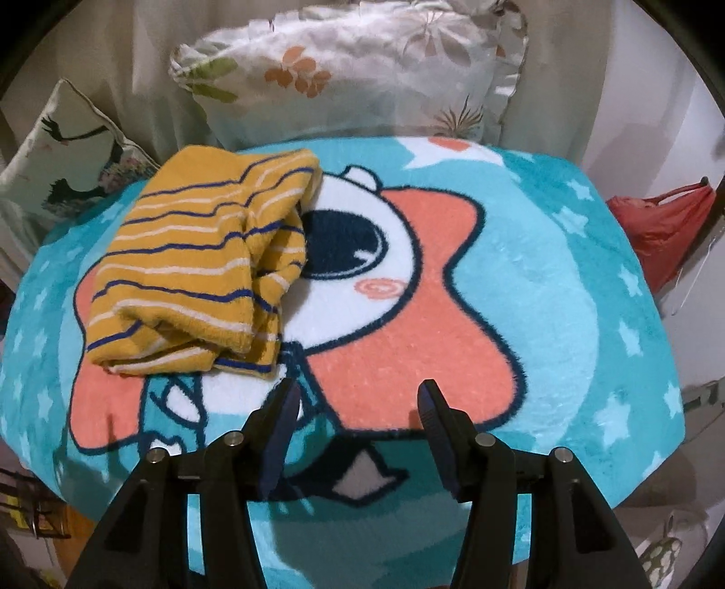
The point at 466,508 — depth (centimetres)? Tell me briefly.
In camera coordinates, the point at 466,508 has a depth of 13.6 cm.

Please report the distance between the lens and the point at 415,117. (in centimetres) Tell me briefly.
The distance between the lens and the point at 415,117 is 30.9 cm.

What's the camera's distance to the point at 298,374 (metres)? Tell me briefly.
The distance from the camera to the point at 298,374 is 0.187 m.

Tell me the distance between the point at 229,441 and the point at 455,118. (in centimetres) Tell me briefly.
Straight-line distance, the point at 229,441 to the point at 455,118: 43.4 cm.

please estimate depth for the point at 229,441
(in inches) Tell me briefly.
Relative to the camera, the point at 229,441 sits at a depth of 2.9 in.

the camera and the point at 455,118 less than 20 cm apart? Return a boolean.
false

